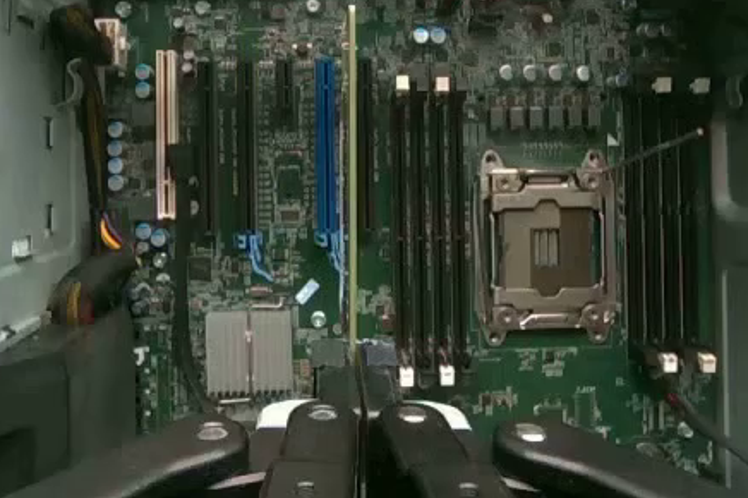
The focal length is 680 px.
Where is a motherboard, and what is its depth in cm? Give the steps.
Pixel: (506, 258)
Edges: (127, 237), (708, 203)
Size in pixels = √((708 - 127)² + (237 - 203)²) = 582 px
True size ≈ 31.0 cm
Distance = focal length × true size / size in pixels = 680 × 31.0 / 582 = 36.2 cm
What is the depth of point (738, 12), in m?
0.340
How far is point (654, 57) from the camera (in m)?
0.361
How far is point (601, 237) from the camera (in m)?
0.359
